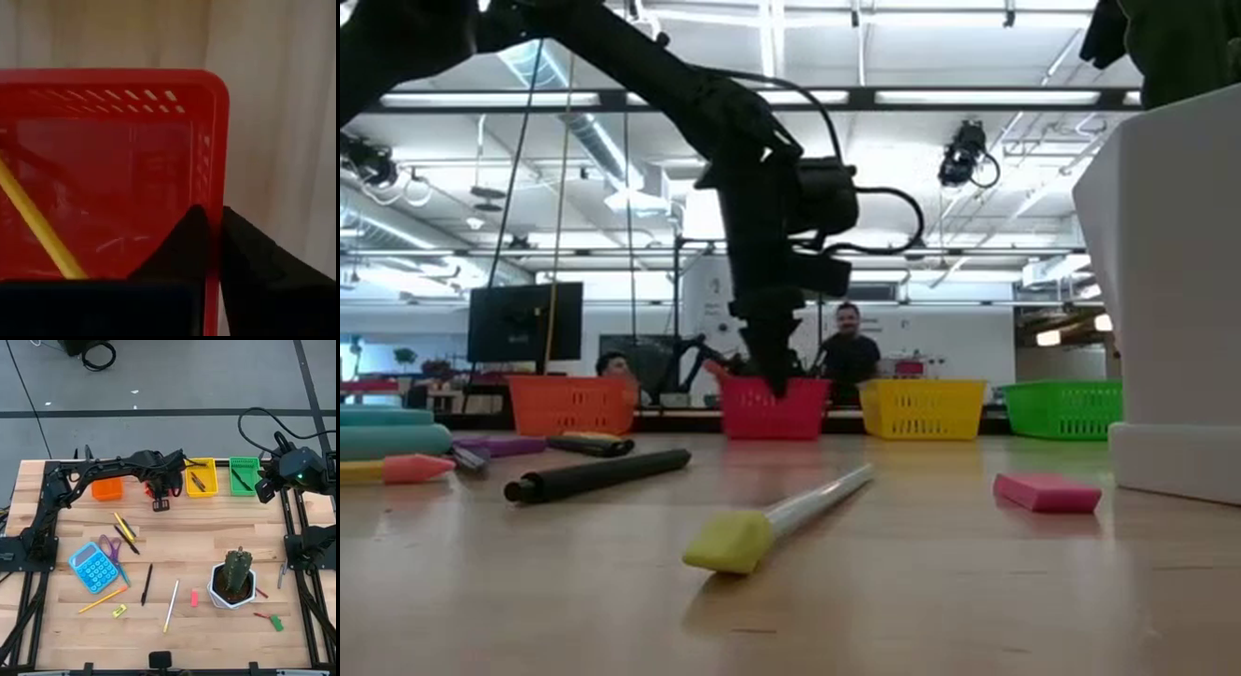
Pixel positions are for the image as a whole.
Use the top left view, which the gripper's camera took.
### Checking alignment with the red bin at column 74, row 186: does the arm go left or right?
To reach the red bin at column 74, row 186, the hand has to go left.

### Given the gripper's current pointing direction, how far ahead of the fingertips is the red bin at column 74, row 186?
The forward distance from the fingertips along the gripper's axis to the red bin at column 74, row 186 is 0.037m.

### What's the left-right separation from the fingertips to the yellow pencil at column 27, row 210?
Compared with the fingertips, the yellow pencil at column 27, row 210 sits off to the side by 0.081m left.

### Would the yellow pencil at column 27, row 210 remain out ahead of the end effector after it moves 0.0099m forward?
Yes

